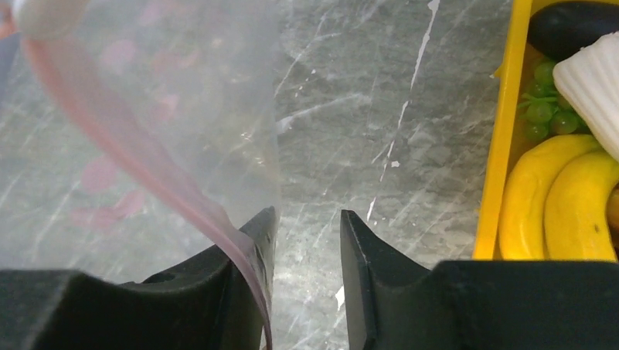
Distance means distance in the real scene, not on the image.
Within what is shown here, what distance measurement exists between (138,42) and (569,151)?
0.453 metres

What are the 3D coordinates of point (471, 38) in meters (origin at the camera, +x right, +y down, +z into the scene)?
(0.155, -0.131, 0.314)

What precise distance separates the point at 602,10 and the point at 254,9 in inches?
12.27

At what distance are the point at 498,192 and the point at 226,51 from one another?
30.6cm

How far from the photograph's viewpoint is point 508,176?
28.3 cm

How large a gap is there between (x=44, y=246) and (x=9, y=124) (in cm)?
16.9

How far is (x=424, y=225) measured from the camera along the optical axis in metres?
0.316

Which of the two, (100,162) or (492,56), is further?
(100,162)

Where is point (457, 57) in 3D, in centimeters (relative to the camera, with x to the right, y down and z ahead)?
(14.3, -11.3, 31.6)

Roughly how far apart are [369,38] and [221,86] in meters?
0.166

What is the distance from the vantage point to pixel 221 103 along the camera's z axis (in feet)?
1.217

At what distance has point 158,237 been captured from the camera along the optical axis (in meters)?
0.387

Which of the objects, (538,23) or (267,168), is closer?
(538,23)

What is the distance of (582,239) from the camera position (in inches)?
8.47

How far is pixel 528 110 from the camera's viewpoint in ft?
0.894

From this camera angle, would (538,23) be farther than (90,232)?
No

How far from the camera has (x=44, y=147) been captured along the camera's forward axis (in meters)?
0.434

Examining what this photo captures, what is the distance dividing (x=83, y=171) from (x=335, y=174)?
31.3cm

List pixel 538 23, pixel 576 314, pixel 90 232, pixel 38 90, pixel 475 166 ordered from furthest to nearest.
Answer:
pixel 38 90 > pixel 90 232 > pixel 475 166 > pixel 538 23 > pixel 576 314

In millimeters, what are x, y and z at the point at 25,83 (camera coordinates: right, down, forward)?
(-370, -120, 447)

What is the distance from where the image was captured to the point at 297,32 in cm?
35.7

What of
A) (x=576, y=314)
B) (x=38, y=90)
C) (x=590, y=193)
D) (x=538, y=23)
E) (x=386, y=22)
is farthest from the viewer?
(x=38, y=90)

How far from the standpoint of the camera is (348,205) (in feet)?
1.099
